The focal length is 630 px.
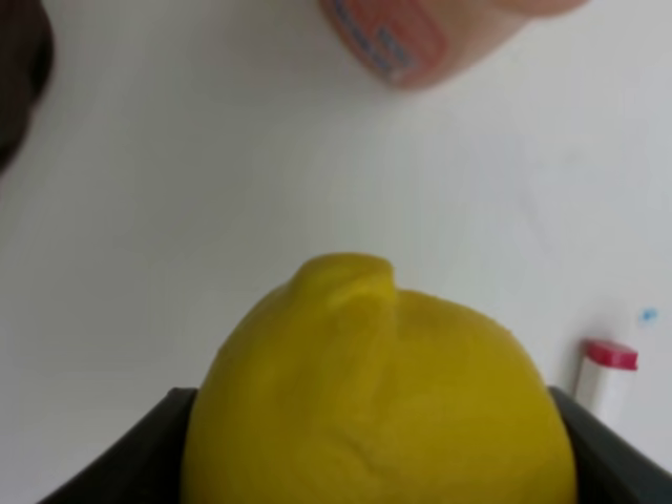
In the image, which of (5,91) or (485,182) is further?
(485,182)

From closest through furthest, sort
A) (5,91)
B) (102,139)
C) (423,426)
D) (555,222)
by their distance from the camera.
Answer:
1. (423,426)
2. (5,91)
3. (102,139)
4. (555,222)

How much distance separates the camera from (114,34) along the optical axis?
6.18 inches

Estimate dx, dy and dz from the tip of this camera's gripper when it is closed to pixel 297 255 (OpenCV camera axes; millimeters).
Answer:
(-16, -30, 52)

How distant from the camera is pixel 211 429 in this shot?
0.273 ft

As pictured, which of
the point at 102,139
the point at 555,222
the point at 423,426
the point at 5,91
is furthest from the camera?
the point at 555,222

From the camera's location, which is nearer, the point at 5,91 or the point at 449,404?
the point at 449,404

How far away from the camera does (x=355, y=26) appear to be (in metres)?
0.147

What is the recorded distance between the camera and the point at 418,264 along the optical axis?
7.13 inches

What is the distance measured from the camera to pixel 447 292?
7.24 inches

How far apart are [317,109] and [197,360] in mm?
77

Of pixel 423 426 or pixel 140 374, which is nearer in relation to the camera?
pixel 423 426

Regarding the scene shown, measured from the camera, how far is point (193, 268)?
6.82 inches

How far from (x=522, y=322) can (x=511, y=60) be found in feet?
0.245

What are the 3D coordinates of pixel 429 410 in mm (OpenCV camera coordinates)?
(11, 19, 79)

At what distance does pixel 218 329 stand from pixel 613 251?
0.382 feet

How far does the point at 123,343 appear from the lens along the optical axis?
0.577 ft

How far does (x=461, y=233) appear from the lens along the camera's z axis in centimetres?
18.1

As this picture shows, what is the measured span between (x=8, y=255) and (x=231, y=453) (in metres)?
0.116

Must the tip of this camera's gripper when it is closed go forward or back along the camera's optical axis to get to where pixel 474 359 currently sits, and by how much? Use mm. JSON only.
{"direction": "back", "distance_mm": 39}

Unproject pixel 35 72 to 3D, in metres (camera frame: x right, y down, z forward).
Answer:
(-0.072, -0.043, 0.150)

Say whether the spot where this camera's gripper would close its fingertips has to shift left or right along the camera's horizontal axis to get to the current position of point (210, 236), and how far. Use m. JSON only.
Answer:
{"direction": "left", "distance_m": 0.039}

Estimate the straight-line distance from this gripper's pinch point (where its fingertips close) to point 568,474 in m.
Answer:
0.045

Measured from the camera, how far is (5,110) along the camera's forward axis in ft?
0.451

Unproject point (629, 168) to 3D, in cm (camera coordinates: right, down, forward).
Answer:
(8.2, -2.5, 18.3)

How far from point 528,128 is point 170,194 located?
0.099m

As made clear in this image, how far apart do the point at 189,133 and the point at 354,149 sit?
0.043 meters
